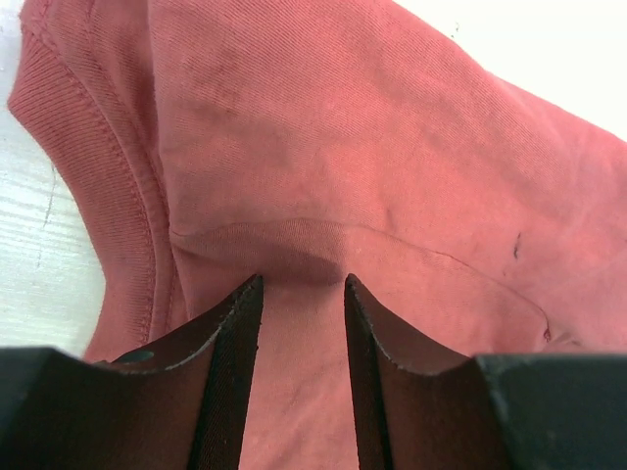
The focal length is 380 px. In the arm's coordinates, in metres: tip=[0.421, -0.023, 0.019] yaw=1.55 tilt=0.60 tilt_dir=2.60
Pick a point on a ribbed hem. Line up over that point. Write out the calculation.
Ribbed hem: pixel (51, 103)
Where the gripper would land: (297, 299)
Offset right in the picture ≈ -0.070 m
Offset up in the picture ≈ 0.072 m
Picture right, in the arm's axes = (cos(yaw), sin(yaw)) = (cos(1.55), sin(1.55)) = (0.021, 1.000)
Picture up, in the arm's axes = (-sin(yaw), cos(yaw)) = (-1.000, 0.021)
Move = offset right · picture right + offset up · picture up = -0.070 · (0.021, 1.000) + 0.072 · (-1.000, 0.021) = (-0.073, -0.068) m
Goal = tip + move = (0.421, -0.023) + (-0.073, -0.068) = (0.348, -0.091) m
Distance to move = √((-0.073)² + (-0.068)²) = 0.100 m
Lined up before moving (within 0.02 m)? 0.100 ≥ 0.02, so no
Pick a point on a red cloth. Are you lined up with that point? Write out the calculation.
Red cloth: pixel (304, 142)
Where the gripper would land: (297, 299)
Offset right in the picture ≈ 0.002 m
Offset up in the picture ≈ 0.060 m
Picture right, in the arm's axes = (cos(yaw), sin(yaw)) = (cos(1.55), sin(1.55)) = (0.021, 1.000)
Picture up, in the arm's axes = (-sin(yaw), cos(yaw)) = (-1.000, 0.021)
Move = offset right · picture right + offset up · picture up = 0.002 · (0.021, 1.000) + 0.060 · (-1.000, 0.021) = (-0.060, 0.003) m
Goal = tip + move = (0.421, -0.023) + (-0.060, 0.003) = (0.361, -0.020) m
Distance to move = √((-0.060)² + 0.003²) = 0.060 m
Lined up (within 0.02 m)? 0.060 ≥ 0.02, so no
